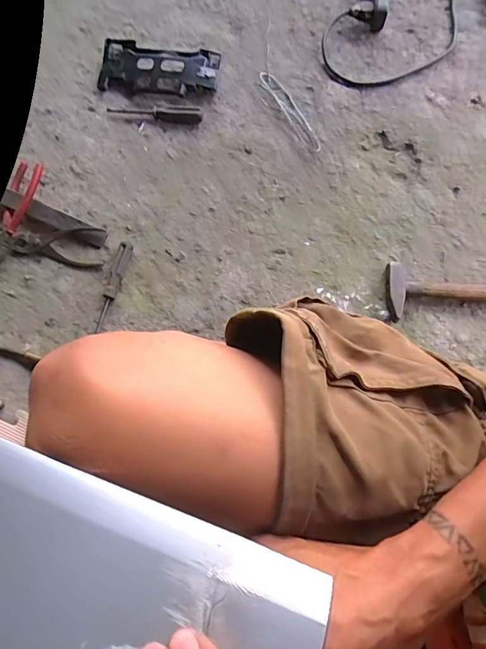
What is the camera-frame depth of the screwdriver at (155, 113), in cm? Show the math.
Opposite edges: (106, 110), (202, 117)
Physical span across the line of sight ≈ 16.5 cm
Apparent span = √((202 − 106)² + (117 − 110)²) = 96 px
Focal length ≈ 430 px
Distance = focal length × physical span ÷ apparent span = 430 × 16.5 ÷ 96 = 73.9 cm
